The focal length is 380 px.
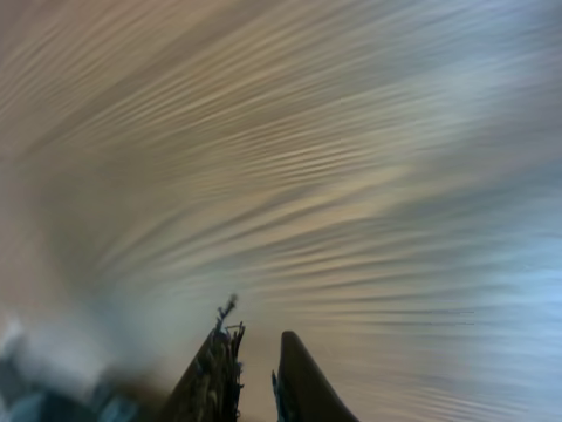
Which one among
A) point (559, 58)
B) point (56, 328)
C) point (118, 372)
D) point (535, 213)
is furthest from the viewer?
point (56, 328)

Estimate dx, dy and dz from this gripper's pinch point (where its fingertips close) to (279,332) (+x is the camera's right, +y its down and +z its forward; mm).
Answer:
(3, 46, 158)

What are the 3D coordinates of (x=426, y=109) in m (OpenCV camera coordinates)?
(0.055, -0.039, 0.147)

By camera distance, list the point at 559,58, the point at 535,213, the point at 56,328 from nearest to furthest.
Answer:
the point at 559,58, the point at 535,213, the point at 56,328

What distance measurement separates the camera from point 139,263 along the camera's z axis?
0.325 m

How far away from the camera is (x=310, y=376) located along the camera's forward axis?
6.8 cm

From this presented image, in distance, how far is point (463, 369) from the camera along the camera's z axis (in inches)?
7.30

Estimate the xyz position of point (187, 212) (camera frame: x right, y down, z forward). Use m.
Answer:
(-0.064, 0.001, 0.256)

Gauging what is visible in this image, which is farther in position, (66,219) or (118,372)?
(118,372)

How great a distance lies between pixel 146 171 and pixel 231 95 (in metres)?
0.103

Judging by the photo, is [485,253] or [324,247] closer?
[485,253]

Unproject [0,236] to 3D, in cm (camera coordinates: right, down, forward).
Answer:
(-42.2, 3.8, 54.7)

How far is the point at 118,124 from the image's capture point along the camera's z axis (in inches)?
10.24

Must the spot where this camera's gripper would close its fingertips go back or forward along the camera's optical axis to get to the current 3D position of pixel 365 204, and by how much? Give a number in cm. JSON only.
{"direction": "forward", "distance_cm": 8.3}

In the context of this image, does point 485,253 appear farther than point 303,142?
No

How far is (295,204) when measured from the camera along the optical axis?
201 mm

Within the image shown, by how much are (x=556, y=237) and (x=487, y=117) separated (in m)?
0.050

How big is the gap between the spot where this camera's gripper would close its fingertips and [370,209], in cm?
10.1

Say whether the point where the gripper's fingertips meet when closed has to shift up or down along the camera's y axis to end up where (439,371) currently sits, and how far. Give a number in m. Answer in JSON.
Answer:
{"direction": "down", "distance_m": 0.045}

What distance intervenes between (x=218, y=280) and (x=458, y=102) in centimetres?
19.1

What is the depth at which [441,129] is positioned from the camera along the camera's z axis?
147 mm

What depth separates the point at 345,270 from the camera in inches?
7.88

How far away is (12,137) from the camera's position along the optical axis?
14.77 inches

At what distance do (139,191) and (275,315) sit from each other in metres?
0.135

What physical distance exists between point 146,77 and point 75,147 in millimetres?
126

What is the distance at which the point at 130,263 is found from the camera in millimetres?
335

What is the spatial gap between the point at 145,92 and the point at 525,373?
24.6cm
